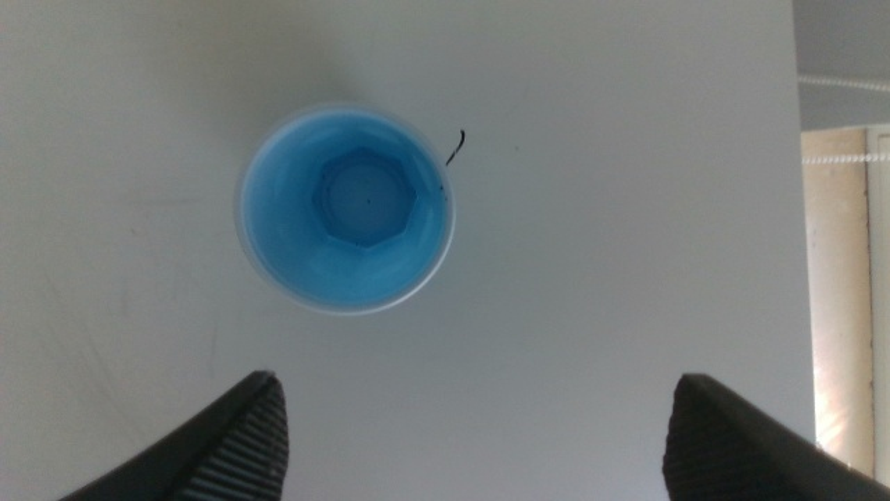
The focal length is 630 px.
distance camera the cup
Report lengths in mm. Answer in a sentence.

It's roughly 291 mm from the lens.

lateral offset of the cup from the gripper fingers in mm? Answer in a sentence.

My estimate is 52 mm to the left.

